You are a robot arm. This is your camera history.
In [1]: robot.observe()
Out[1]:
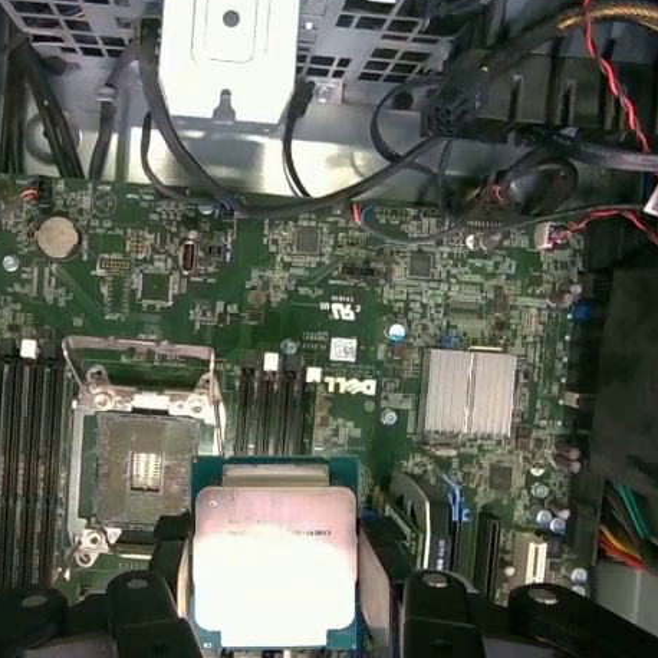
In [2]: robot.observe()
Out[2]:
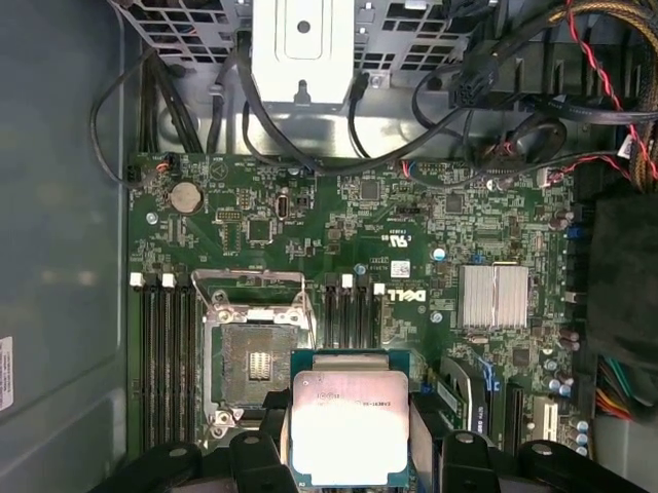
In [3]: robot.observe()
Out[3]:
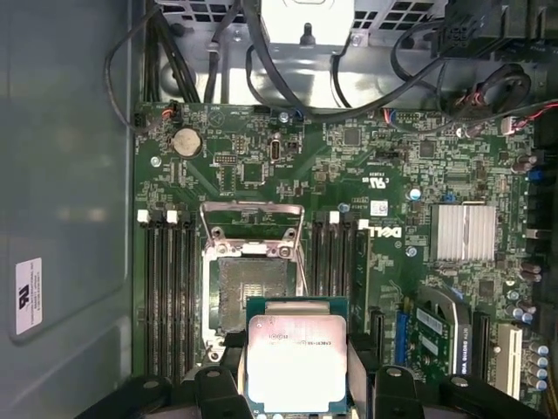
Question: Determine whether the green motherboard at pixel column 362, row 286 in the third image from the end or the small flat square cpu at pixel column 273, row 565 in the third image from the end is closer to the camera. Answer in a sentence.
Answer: Pretty sure it's the small flat square cpu.

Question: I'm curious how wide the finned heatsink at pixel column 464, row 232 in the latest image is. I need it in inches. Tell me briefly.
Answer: Close to 1.9 in.

